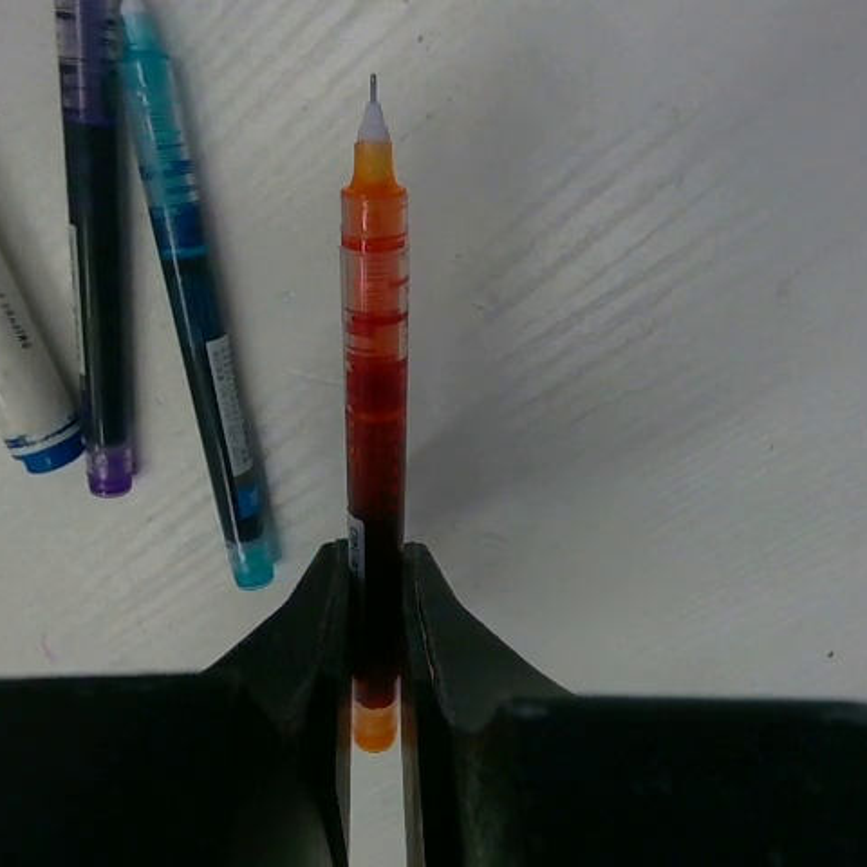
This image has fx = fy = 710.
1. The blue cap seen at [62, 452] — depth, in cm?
About 14.7 centimeters.
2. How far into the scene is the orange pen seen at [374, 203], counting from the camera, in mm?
The camera is 92 millimeters from the orange pen seen at [374, 203].
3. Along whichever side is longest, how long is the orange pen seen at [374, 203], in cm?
12.2 centimeters or so.
